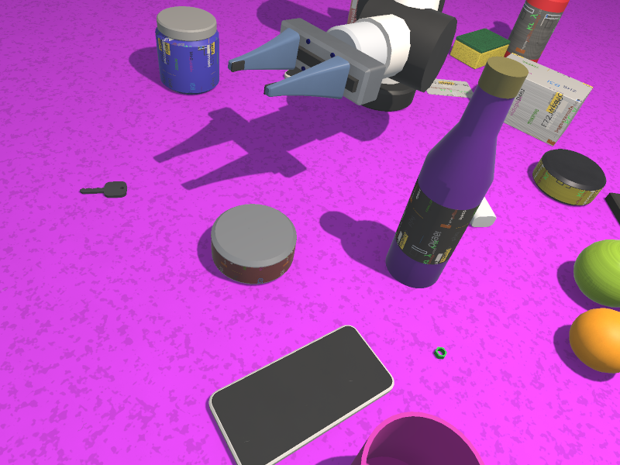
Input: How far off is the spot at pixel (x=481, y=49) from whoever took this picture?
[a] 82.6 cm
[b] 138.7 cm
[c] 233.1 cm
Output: a
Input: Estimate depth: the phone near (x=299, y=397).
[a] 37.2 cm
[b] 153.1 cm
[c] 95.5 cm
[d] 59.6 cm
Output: a
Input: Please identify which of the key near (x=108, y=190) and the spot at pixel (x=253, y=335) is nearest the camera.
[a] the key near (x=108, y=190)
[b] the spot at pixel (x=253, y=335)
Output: b
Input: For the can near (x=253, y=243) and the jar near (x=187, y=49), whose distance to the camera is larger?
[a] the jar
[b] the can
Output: a
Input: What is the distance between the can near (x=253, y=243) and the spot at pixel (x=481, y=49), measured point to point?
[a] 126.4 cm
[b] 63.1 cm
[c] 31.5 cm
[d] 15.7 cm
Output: b
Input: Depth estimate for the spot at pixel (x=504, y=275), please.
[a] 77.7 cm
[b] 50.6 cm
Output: b
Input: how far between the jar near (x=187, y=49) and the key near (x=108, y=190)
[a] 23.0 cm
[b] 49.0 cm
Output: a
